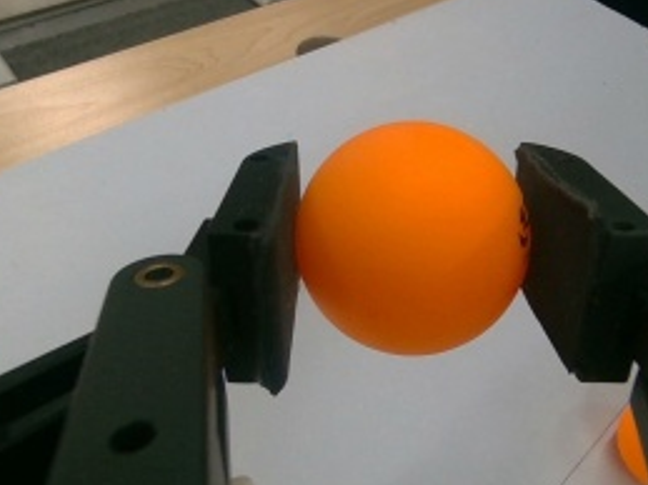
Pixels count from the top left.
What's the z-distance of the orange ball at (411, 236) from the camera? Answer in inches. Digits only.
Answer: 3.5
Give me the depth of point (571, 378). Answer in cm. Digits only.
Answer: 24.6
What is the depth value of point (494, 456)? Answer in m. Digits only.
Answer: 0.223
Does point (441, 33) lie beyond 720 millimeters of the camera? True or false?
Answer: False
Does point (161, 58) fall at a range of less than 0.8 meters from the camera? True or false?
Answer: True
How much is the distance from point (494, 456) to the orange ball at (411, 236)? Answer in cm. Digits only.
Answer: 17.1
